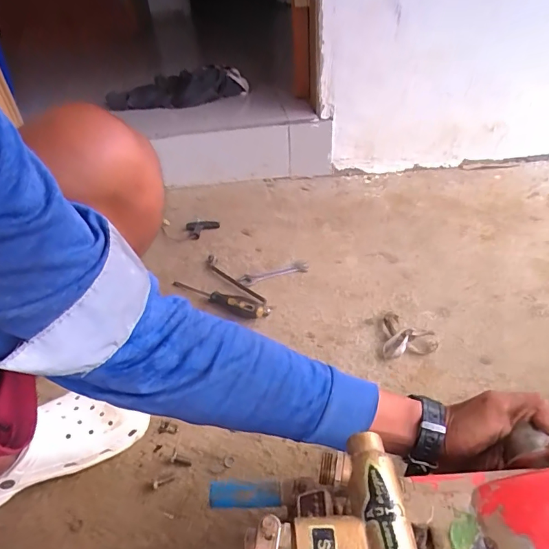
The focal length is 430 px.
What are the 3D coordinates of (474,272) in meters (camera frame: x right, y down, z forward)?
(0.408, -0.005, 0.873)

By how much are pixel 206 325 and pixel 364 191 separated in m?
0.877

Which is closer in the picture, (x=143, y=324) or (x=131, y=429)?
(x=143, y=324)

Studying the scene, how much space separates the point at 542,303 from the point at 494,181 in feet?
1.836

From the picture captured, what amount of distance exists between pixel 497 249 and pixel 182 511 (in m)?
0.800

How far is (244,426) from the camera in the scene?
0.383 meters

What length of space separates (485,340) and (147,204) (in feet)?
2.046

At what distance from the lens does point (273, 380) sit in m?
0.371

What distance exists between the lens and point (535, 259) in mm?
908

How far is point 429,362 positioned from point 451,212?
0.520 meters

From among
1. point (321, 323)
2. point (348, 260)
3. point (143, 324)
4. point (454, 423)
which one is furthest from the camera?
point (348, 260)

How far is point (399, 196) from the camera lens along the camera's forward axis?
111.1 cm

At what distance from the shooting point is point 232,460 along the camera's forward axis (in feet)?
1.897

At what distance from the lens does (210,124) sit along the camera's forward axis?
4.007 feet

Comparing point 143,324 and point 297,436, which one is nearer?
point 143,324

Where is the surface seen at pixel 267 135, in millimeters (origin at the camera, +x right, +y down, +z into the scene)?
(-18, -365, 1128)

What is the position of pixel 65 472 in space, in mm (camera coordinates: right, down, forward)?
(-271, 257, 556)

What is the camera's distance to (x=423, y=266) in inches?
35.07

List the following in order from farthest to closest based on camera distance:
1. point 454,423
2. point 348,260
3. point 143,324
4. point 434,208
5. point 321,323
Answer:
point 434,208 → point 348,260 → point 321,323 → point 454,423 → point 143,324

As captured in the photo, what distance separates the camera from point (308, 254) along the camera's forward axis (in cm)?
92.7

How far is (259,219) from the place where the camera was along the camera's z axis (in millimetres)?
1040

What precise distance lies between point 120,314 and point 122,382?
72 millimetres

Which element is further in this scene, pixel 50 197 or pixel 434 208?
pixel 434 208
